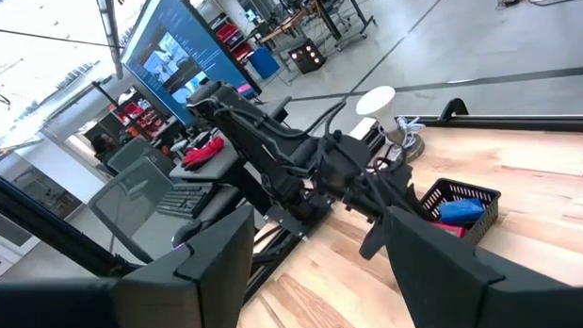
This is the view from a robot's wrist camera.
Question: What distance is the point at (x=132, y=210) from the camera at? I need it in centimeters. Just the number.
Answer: 176.2

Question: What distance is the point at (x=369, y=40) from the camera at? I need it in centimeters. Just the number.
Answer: 473.0

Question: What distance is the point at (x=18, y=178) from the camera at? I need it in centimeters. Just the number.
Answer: 430.7

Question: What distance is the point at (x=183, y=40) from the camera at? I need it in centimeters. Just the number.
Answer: 99.8

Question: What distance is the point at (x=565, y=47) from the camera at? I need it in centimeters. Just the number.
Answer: 210.6

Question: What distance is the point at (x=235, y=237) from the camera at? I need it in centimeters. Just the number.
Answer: 8.2

